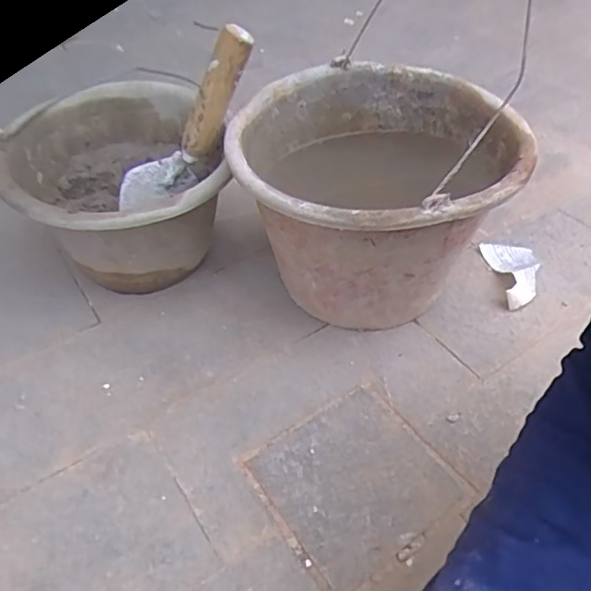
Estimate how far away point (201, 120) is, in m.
0.526
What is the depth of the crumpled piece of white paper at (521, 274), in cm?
65.5
